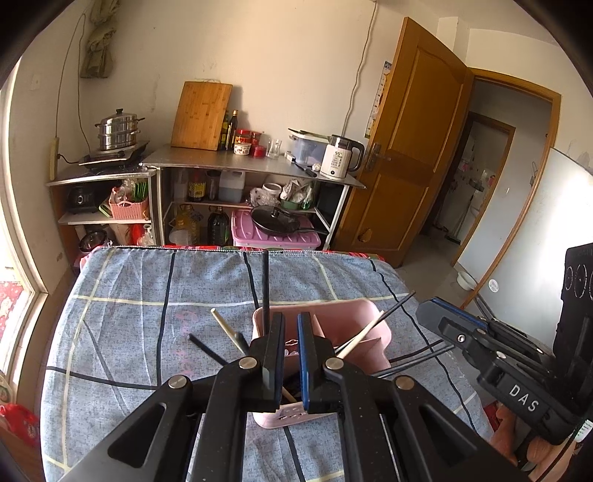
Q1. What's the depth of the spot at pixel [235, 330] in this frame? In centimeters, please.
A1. Its depth is about 34.6 cm.

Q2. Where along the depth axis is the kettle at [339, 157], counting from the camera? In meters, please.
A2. It's roughly 1.102 m from the lens.

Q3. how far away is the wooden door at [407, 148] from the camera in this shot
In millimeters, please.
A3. That's 1239 mm.

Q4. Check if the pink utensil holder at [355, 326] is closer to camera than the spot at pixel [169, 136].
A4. yep

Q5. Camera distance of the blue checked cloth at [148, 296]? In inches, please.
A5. Around 13.6 in.

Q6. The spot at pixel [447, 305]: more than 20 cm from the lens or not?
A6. nope

